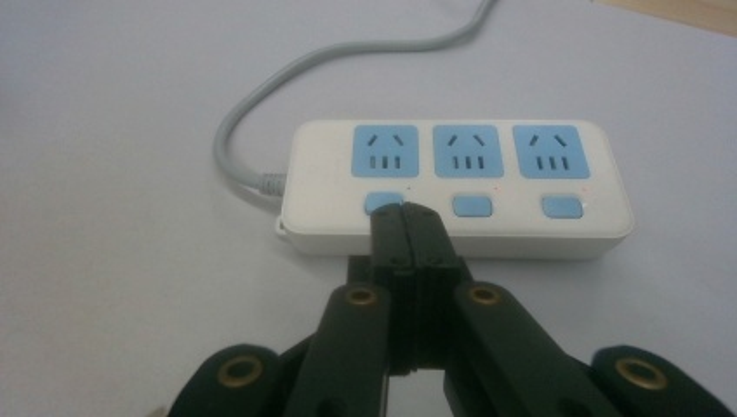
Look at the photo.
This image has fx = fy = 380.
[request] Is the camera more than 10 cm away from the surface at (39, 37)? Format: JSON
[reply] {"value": true}
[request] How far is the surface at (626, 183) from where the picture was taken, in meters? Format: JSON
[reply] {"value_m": 0.217}
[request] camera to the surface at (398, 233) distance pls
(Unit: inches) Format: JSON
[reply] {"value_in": 3.9}
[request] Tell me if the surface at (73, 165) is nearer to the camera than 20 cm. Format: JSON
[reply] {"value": false}
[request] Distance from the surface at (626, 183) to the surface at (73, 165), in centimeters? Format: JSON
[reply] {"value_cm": 33.9}
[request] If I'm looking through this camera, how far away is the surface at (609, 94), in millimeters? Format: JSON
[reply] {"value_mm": 251}
